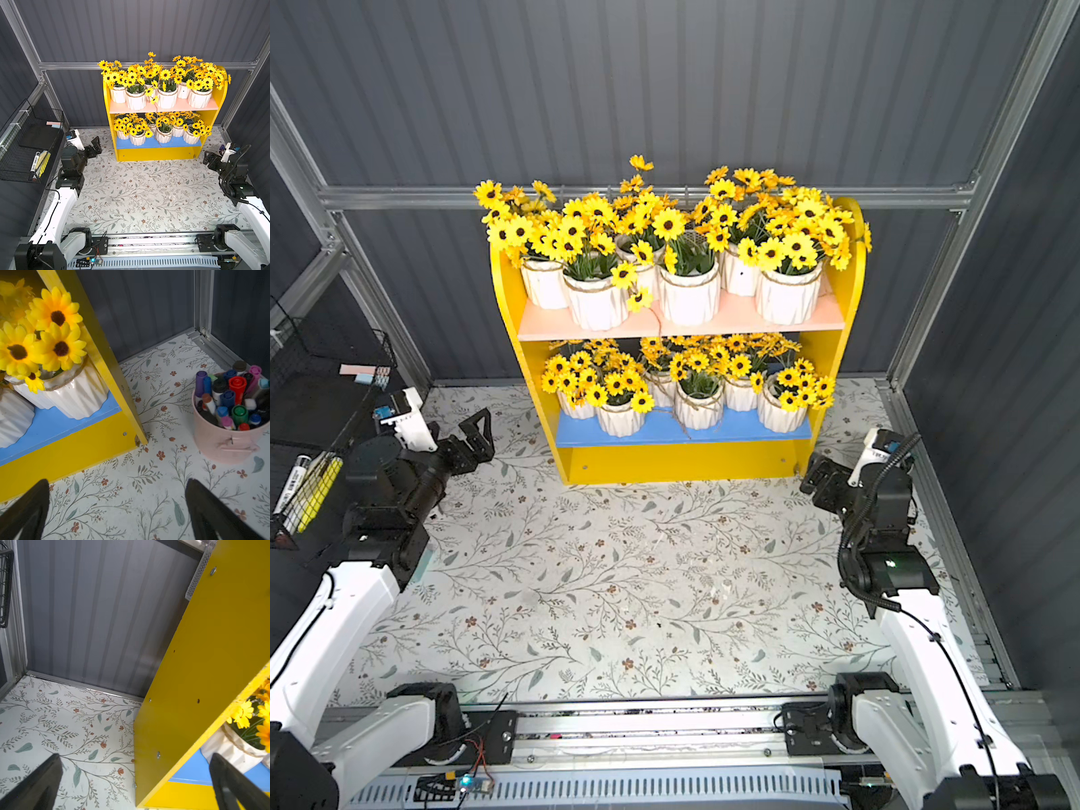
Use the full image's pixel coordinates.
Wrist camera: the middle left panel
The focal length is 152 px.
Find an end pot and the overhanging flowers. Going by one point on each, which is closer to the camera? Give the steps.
End pot: pixel (74, 395), depth ≈ 20.6 cm
Overhanging flowers: pixel (15, 350), depth ≈ 12.1 cm
Comparison: 12.1 < 20.6
Closer: overhanging flowers
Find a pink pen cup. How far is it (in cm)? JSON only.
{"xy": [234, 438], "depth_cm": 18.7}
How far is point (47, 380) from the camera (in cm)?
19.9
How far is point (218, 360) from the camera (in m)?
0.397
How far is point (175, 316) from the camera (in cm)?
49.3
